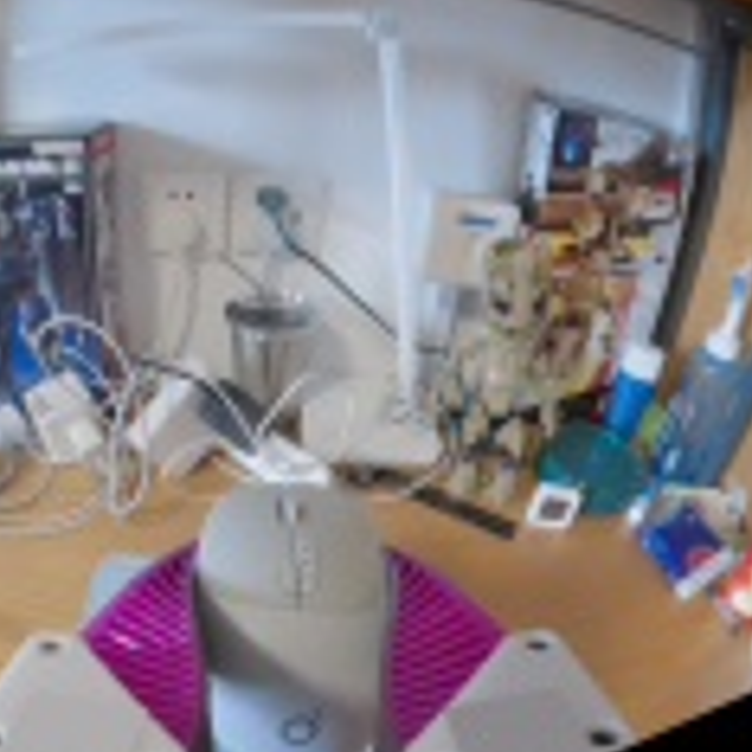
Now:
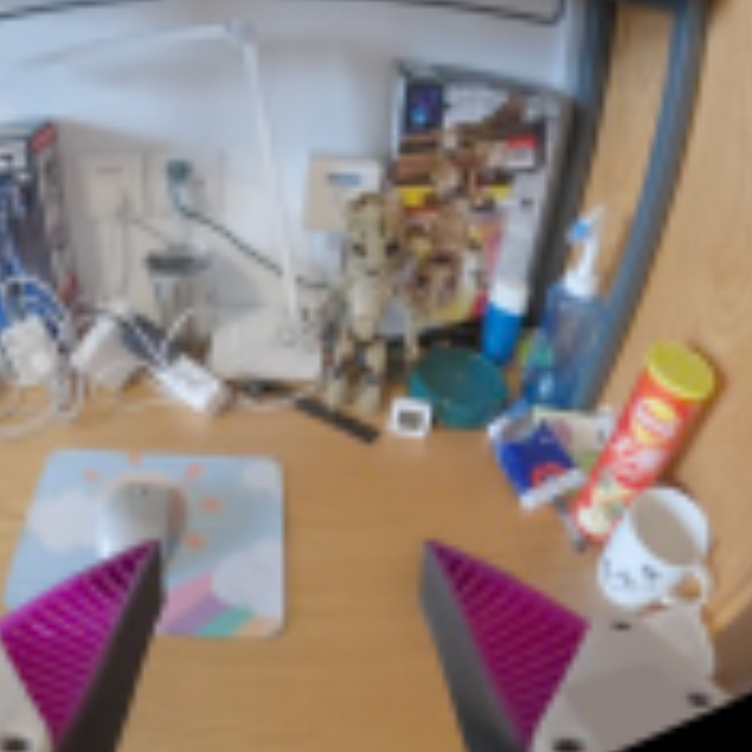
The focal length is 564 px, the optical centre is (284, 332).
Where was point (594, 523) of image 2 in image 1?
[749, 603]
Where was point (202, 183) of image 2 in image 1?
[299, 218]
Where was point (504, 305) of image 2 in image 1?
[637, 372]
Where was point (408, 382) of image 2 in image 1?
[539, 464]
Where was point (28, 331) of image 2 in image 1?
[66, 390]
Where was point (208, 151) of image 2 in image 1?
[310, 178]
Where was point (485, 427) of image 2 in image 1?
[624, 511]
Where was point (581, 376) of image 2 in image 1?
[716, 446]
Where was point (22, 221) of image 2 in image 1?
[66, 246]
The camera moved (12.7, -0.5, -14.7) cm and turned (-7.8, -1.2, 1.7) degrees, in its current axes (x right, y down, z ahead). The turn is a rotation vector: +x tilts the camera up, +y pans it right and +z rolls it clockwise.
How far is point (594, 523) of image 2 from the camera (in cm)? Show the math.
Same point in image 1: (749, 603)
Lens distortion: too large to triangulate
Depth by eye ≈ 49.5 cm
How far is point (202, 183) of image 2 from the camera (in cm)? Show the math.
Same point in image 1: (299, 218)
Lens distortion: small
Without the rotation = (299, 218) rotated by (7.8, 1.2, -1.7) degrees = (307, 135)
Disparity in x = 307 - 202 = 105 px
Pixels from centre = 307 - 284 = 23 px
Depth = (focal length × move right - pixels from centre × move ahead) / disparity = (564 × 12.7 - 23 × (-14.7)) / 105 = (7162.8 - (-338.1)) / 105 = 7500.9 / 105 = 71.4 cm
